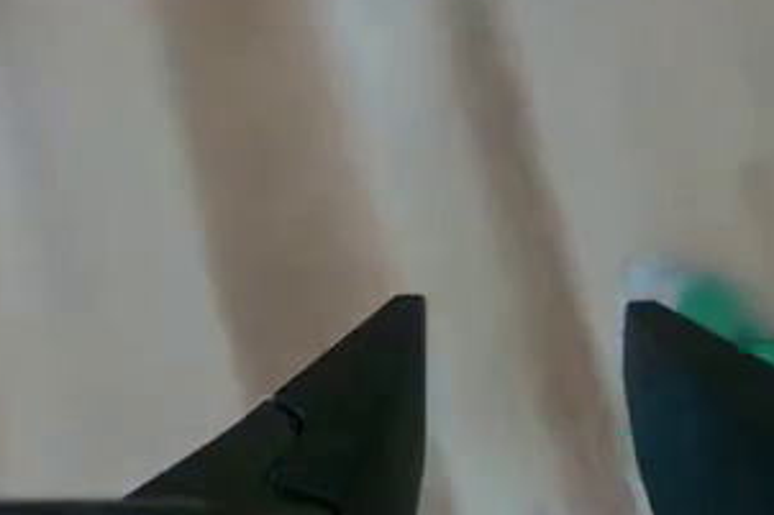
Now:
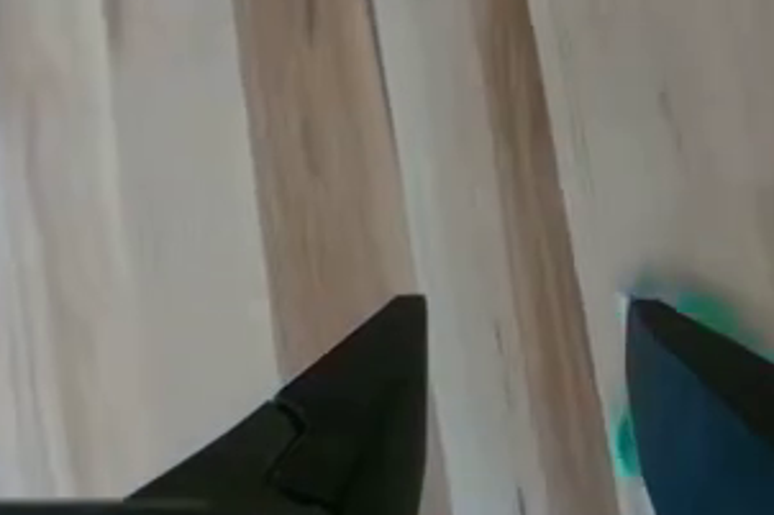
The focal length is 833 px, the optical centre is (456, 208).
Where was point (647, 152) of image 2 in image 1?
[630, 131]
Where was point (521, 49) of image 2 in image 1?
[489, 29]
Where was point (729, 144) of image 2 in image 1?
[710, 119]
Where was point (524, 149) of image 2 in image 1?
[502, 135]
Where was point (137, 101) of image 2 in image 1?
[32, 103]
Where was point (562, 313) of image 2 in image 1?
[560, 306]
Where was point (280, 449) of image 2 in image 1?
on the gripper
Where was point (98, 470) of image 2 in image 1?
out of view
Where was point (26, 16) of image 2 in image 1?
out of view
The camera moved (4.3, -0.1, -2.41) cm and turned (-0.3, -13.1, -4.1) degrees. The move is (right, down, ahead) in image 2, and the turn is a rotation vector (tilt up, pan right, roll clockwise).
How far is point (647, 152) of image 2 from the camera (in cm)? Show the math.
In image 1: (630, 131)
Lens distortion: small
With the camera's turn undone = (630, 131) rotated by (0.3, 13.1, 4.1) degrees = (848, 141)
Disparity in x = 848 - 647 = 201 px
Pixels from centre = 848 - 456 = 392 px
Depth = (focal length * move right - pixels from centre * move ahead) / disparity = (833 * 4.3 - 392 * (-2.41)) / 201 = (3581.9 - (-944.72)) / 201 = 4526.62 / 201 = 22.5 cm
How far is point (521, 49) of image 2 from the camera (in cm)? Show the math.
In image 1: (489, 29)
Lens distortion: small
With the camera's turn undone = (489, 29) rotated by (0.3, 13.1, 4.1) degrees = (699, 27)
Disparity in x = 699 - 521 = 178 px
Pixels from centre = 699 - 456 = 243 px
Depth = (focal length * move right - pixels from centre * move ahead) / disparity = (833 * 4.3 - 243 * (-2.41)) / 178 = (3581.9 - (-585.63)) / 178 = 4167.53 / 178 = 23.4 cm
